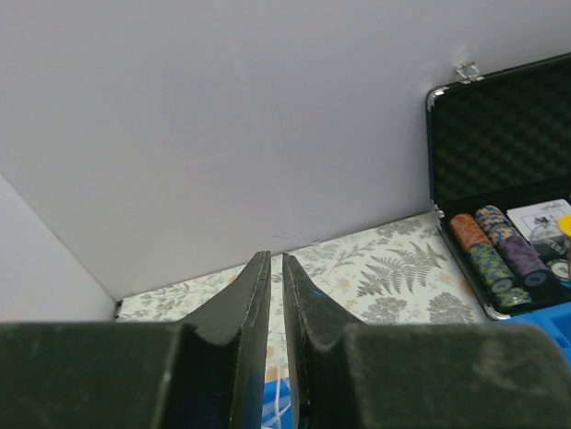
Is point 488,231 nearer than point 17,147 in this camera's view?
No

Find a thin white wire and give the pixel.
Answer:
(278,399)

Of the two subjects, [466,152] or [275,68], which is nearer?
[275,68]

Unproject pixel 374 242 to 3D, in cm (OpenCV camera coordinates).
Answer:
(16.0, 5.0, 65.1)

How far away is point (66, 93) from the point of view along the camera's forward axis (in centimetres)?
46.1

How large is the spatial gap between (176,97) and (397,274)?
42.5 cm

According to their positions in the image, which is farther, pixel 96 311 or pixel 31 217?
pixel 96 311

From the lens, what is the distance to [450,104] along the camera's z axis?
51.6cm

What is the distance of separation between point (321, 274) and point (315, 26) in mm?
380

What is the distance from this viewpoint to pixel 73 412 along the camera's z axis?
2.9cm

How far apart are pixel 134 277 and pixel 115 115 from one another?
0.319 meters

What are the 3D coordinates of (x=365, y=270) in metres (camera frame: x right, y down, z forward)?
(0.134, 0.094, 0.605)

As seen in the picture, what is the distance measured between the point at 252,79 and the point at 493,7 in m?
0.333

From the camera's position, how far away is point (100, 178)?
54.0 cm

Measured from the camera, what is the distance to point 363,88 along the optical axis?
51.8cm

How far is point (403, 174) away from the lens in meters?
0.621

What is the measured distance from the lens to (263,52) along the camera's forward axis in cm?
46.9

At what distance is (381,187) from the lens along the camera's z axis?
2.069 feet
